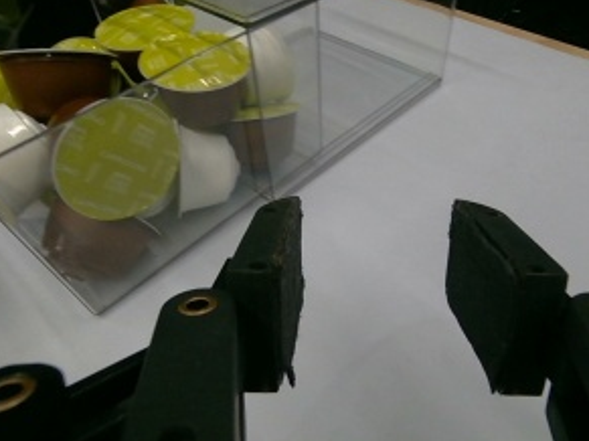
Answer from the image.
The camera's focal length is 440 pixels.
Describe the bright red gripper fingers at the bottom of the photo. The gripper fingers are actually black, not red, with blocky dark pads.
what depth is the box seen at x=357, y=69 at 26.4 cm
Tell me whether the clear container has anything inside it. Yes, it does.
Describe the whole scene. A transparent container holding a pile of brown and white capsules, several with yellow-green lids, sits on a white surface. Two dark gripper fingers reach in from the bottom of the view, with nothing held between them.
